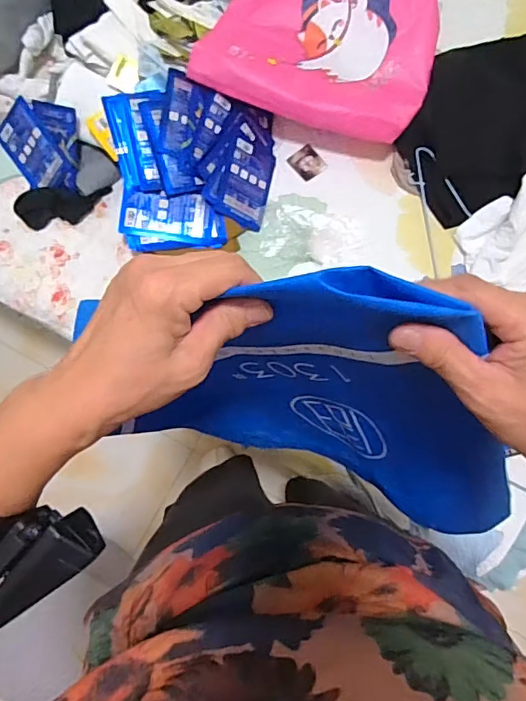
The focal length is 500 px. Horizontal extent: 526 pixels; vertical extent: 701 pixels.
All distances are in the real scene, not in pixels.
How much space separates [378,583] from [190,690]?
0.16 m

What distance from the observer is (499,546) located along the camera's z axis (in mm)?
891

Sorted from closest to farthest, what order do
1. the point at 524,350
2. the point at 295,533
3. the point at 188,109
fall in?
the point at 524,350, the point at 295,533, the point at 188,109

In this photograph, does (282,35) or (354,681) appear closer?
(354,681)

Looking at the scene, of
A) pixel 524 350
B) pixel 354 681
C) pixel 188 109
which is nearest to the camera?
pixel 354 681

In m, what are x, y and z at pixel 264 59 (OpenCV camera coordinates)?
(0.003, -0.566, 0.951)

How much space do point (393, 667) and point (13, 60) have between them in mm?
1148

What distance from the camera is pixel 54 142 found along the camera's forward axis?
92.1cm

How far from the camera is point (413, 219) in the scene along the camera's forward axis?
0.97 meters

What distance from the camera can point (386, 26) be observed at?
97.3 cm

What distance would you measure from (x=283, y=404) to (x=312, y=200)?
582mm

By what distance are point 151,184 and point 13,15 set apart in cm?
42.2

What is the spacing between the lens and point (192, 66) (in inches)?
34.48

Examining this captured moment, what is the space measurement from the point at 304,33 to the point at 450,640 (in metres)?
1.08

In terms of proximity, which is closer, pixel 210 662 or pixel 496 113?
pixel 210 662

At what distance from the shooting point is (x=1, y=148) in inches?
37.85

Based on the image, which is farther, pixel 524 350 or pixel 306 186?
pixel 306 186

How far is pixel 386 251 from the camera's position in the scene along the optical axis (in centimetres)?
98.4

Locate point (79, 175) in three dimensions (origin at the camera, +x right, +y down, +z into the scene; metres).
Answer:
(-0.343, -0.329, 0.930)

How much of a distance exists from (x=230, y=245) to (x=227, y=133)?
0.696 ft

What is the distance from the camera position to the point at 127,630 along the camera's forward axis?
41.0cm

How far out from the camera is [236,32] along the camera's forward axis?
3.116 ft

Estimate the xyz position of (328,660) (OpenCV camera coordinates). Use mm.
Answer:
(32, 151, 245)
